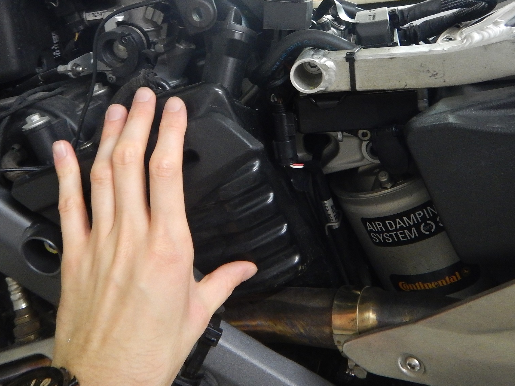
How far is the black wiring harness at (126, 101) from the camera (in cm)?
43.0
